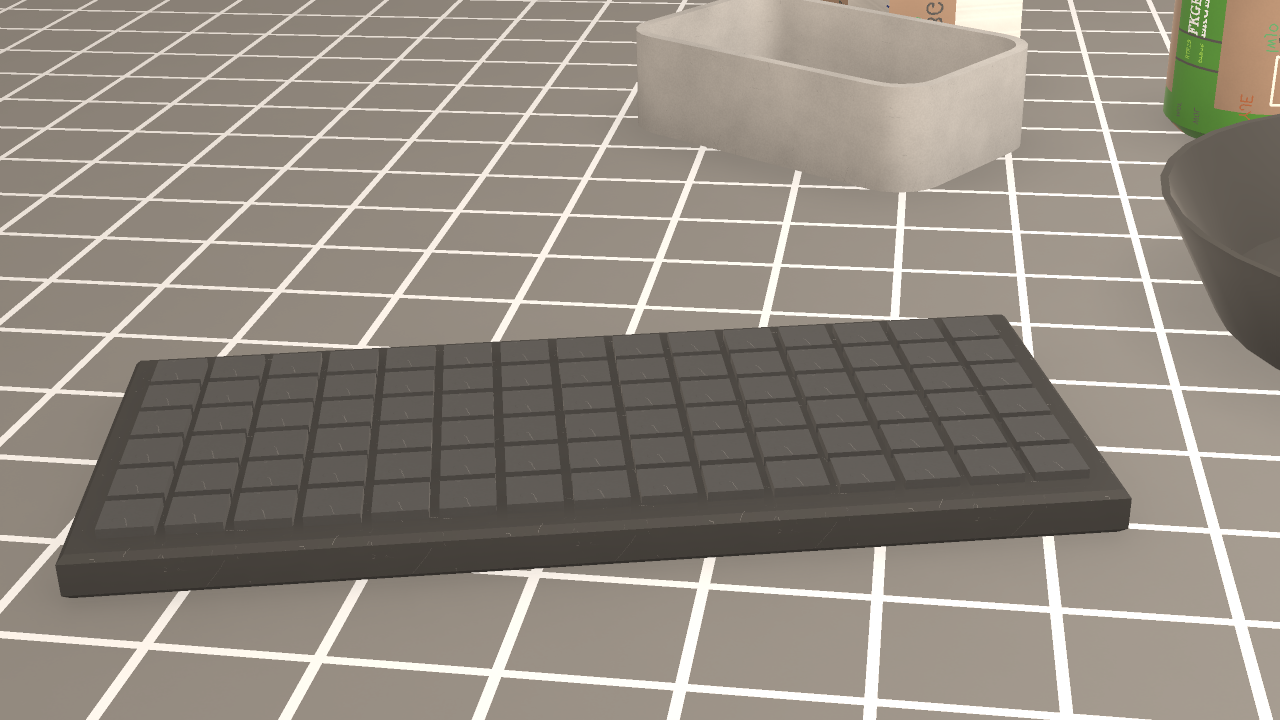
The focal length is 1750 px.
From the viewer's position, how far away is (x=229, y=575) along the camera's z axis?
1.584 feet

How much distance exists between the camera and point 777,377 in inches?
22.18

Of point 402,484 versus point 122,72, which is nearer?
point 402,484

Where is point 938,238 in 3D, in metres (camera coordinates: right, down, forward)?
(0.123, -0.050, 0.719)

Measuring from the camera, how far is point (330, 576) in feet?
1.59

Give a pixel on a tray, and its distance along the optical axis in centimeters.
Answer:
(828, 104), 77.5 centimeters

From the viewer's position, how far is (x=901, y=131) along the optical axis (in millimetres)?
758

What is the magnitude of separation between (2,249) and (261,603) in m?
0.32

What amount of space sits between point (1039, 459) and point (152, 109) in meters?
0.56

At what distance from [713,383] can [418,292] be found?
16.4cm

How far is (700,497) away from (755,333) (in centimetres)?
10.9

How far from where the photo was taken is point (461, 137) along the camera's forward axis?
85.4cm

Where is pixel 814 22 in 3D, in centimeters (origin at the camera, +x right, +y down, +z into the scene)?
(8.9, -17.3, 89.5)

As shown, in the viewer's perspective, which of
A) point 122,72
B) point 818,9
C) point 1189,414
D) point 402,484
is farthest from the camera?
point 122,72

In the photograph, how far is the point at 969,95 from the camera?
77.6 cm

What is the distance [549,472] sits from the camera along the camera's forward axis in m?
0.51

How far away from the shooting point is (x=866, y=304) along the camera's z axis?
2.160 feet
